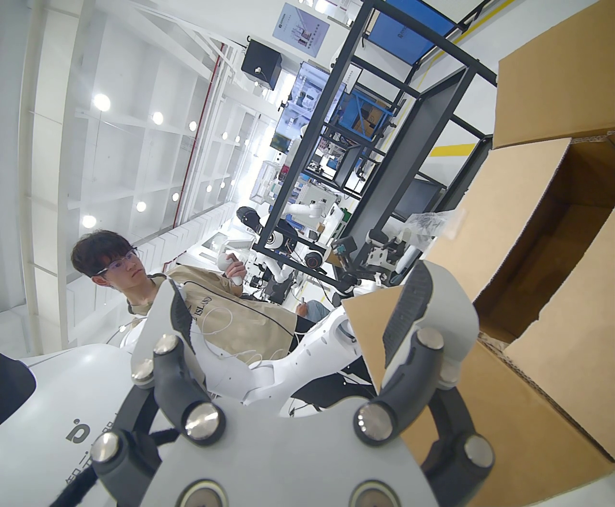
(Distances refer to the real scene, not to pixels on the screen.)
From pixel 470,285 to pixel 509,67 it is 0.300m.
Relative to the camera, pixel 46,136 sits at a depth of 1.913m.
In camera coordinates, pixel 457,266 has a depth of 0.300m.
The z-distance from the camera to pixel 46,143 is 1.934m.
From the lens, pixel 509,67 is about 0.267m away.
